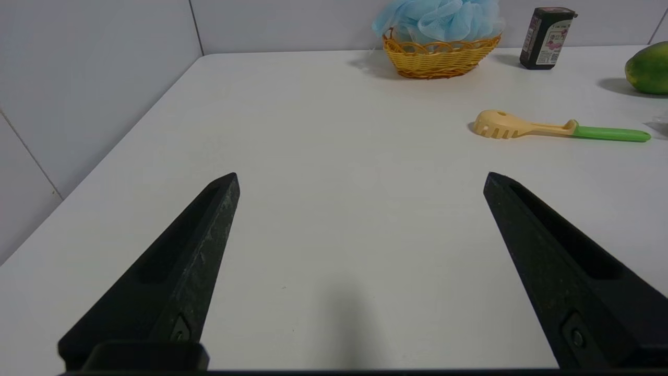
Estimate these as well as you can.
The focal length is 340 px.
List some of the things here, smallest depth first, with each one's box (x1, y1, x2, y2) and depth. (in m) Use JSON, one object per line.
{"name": "clear plastic object", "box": [652, 110, 668, 126], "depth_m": 0.377}
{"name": "blue bath sponge", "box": [372, 0, 505, 44], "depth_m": 0.435}
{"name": "wicker basket", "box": [383, 29, 501, 79], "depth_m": 0.460}
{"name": "small black box", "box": [520, 7, 577, 69], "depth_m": 0.471}

